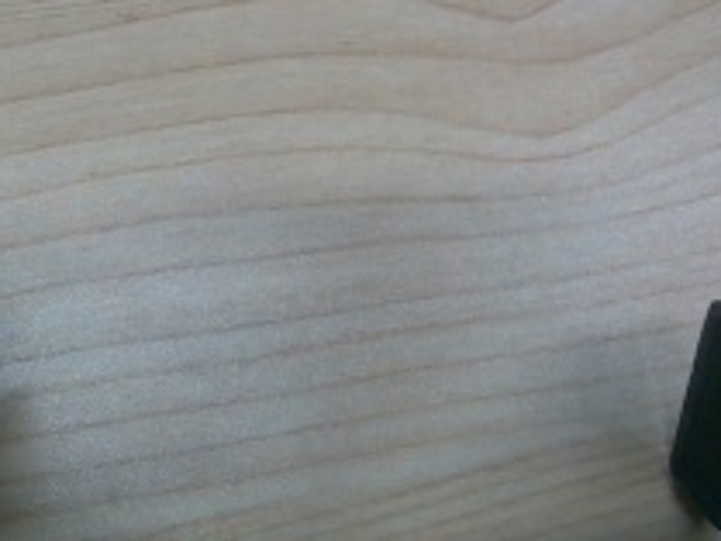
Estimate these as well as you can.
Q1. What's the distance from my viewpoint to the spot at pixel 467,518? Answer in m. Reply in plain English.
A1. The depth of the spot at pixel 467,518 is 0.096 meters.

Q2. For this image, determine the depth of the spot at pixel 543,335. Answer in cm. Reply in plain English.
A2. The spot at pixel 543,335 has a depth from the camera of 10.9 centimeters.

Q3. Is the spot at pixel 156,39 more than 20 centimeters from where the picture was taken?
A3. no

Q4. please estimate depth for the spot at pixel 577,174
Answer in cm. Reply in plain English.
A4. Measured from the camera, the spot at pixel 577,174 is 12.3 centimeters away.

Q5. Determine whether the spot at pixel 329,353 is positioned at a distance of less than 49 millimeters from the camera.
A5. no

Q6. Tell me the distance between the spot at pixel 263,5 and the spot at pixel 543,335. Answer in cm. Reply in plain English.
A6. distance from the spot at pixel 263,5 to the spot at pixel 543,335 is roughly 7.3 centimeters

